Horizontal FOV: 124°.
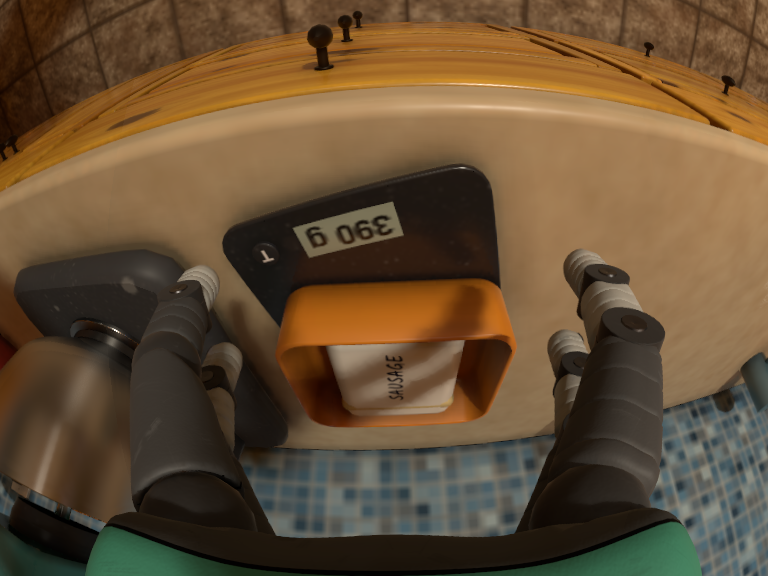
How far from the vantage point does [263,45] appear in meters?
0.559

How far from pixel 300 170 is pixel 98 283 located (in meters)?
0.178

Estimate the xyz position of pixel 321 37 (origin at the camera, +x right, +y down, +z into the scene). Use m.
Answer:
(-0.050, -0.200, 0.232)

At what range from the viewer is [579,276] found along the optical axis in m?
0.109

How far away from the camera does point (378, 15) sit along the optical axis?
78.6 cm

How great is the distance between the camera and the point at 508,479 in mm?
482

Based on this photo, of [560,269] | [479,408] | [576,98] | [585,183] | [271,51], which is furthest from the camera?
[271,51]

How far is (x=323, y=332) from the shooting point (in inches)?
7.94

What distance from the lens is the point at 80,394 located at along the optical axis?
0.550 feet

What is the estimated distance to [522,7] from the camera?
0.741 meters

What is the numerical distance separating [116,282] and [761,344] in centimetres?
90.5

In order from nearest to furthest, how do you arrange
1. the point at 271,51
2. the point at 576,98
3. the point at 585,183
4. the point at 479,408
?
the point at 576,98 → the point at 585,183 → the point at 479,408 → the point at 271,51

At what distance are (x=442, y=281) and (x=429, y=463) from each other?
0.407 meters

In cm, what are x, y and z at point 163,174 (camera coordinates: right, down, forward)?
(-14.0, -7.2, 18.7)

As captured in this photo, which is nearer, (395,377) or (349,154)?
(349,154)

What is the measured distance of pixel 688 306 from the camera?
287 millimetres

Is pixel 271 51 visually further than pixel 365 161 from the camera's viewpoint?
Yes

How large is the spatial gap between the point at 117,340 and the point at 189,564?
0.998 ft

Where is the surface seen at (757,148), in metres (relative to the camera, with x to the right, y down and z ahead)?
(0.308, -0.115, 0.158)

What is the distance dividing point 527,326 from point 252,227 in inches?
9.48

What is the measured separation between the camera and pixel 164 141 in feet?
0.569

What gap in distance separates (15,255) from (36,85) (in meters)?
1.343

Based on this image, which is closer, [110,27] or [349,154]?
[349,154]
